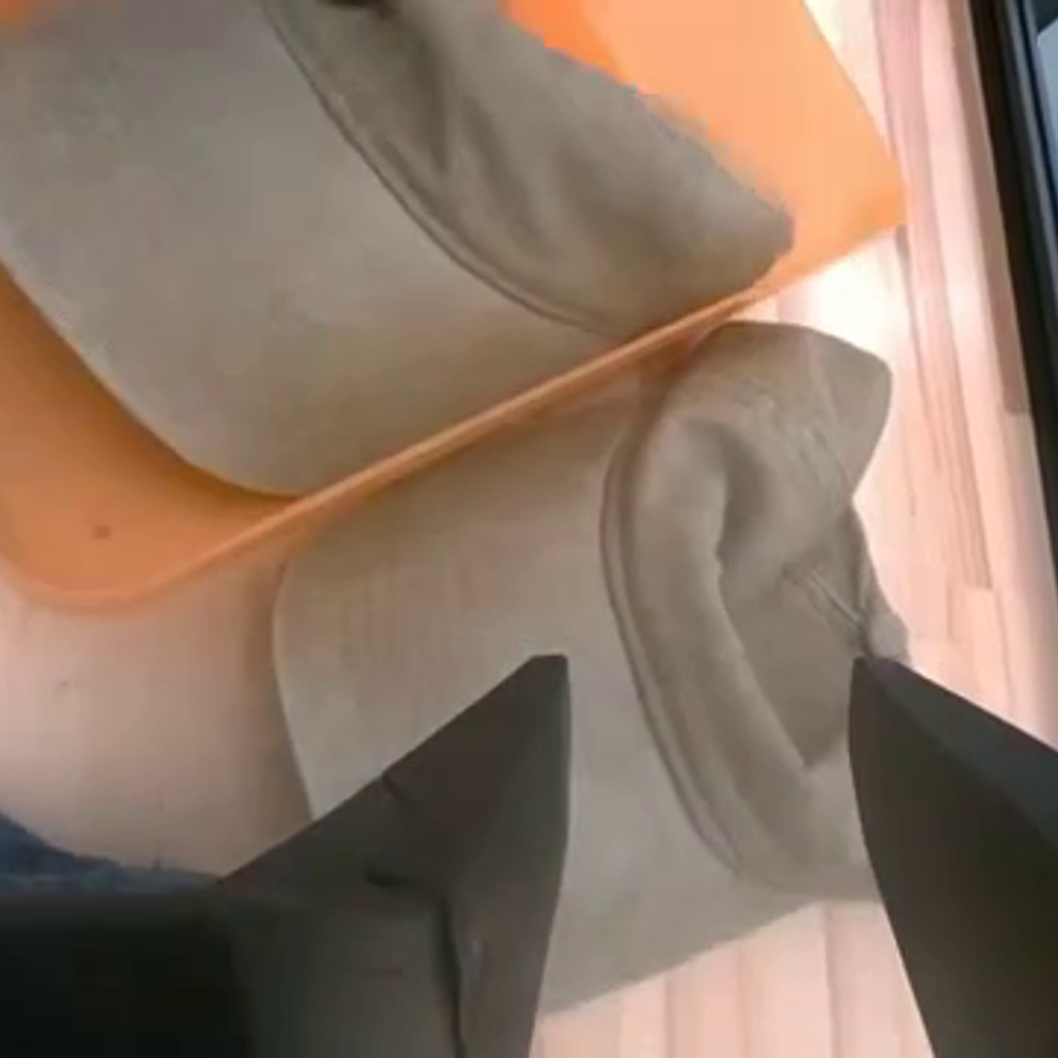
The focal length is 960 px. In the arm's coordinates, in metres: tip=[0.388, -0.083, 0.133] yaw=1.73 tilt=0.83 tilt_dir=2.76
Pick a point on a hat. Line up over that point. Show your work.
Hat: pixel (633, 542)
Going straight down, the gripper lands at: (383, 778)
Error right in the image ≈ 0.041 m
Error up in the image ≈ 0.052 m
Image right, in the arm's axes = (cos(yaw), sin(yaw)) = (cos(1.73), sin(1.73)) = (-0.159, 0.987)
Image up, in the arm's axes = (-sin(yaw), cos(yaw)) = (-0.987, -0.159)
Move = error right × image right + error up × image up = 0.041 × (-0.159, 0.987) + 0.052 × (-0.987, -0.159) = (-0.058, 0.032) m
Target = tip + move = (0.388, -0.083) + (-0.058, 0.032) = (0.330, -0.051) m
Length of the move = √((-0.058)² + 0.032²) = 0.066 m
Already lined up (within 0.02 m)? 0.066 ≥ 0.02, so no
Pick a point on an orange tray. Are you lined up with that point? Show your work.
Orange tray: pixel (104, 518)
Going straight down, the gripper lands at: (383, 778)
Error right in the image ≈ -0.069 m
Error up in the image ≈ 0.053 m
Image right, in the arm's axes = (cos(yaw), sin(yaw)) = (cos(1.73), sin(1.73)) = (-0.159, 0.987)
Image up, in the arm's axes = (-sin(yaw), cos(yaw)) = (-0.987, -0.159)
Move = error right × image right + error up × image up = -0.069 × (-0.159, 0.987) + 0.053 × (-0.987, -0.159) = (-0.041, -0.077) m
Target = tip + move = (0.388, -0.083) + (-0.041, -0.077) = (0.347, -0.160) m
Length of the move = √((-0.041)² + (-0.077)²) = 0.087 m
Lined up (within 0.02 m)? 0.087 ≥ 0.02, so no
